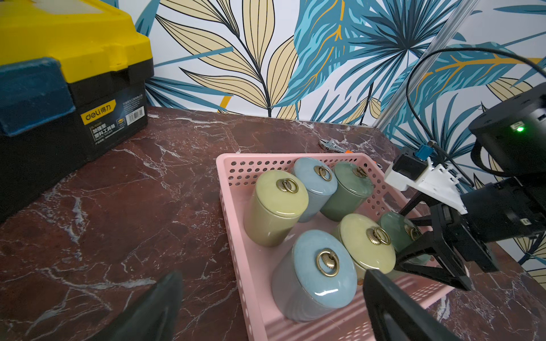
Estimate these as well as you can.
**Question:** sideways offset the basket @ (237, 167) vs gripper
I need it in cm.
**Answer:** Left 5.8cm

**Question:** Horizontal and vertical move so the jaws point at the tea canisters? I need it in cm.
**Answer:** Right 5.1cm; down 9.7cm

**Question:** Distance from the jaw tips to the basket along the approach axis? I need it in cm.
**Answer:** 21.8cm

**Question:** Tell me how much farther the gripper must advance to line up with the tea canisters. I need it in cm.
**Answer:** 6.2cm

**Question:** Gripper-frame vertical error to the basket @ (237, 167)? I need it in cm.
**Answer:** Down 5.0cm

